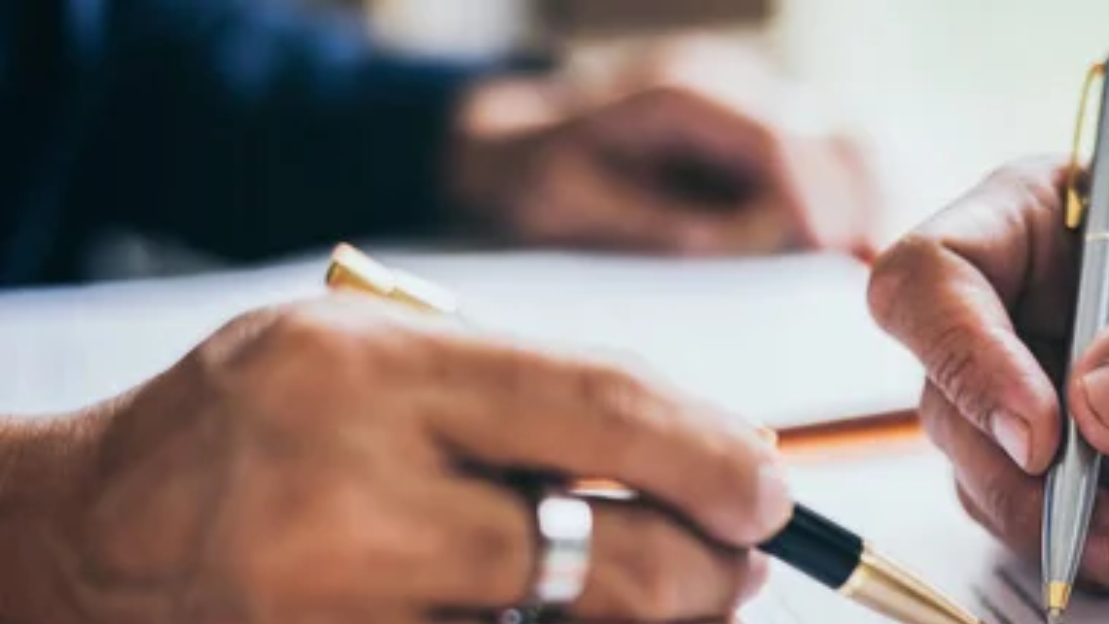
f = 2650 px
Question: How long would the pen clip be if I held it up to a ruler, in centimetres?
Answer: 3.5 centimeters

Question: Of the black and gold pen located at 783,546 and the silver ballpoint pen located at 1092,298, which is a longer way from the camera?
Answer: The silver ballpoint pen

